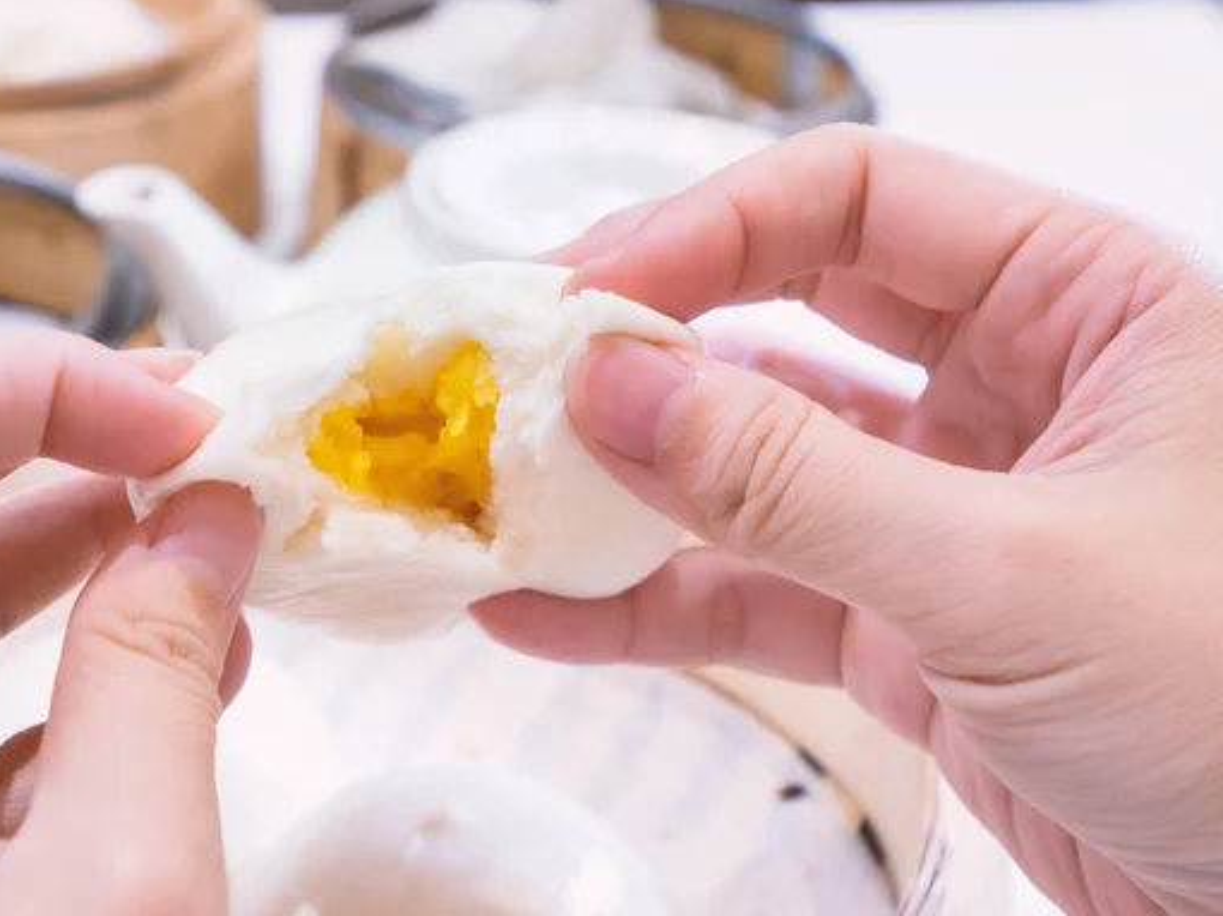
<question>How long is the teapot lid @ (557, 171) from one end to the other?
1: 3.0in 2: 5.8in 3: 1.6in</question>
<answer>1</answer>
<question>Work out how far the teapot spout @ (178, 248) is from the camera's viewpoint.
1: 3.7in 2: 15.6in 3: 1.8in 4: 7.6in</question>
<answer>2</answer>
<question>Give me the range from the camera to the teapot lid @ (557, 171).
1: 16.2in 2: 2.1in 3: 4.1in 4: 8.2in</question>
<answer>1</answer>
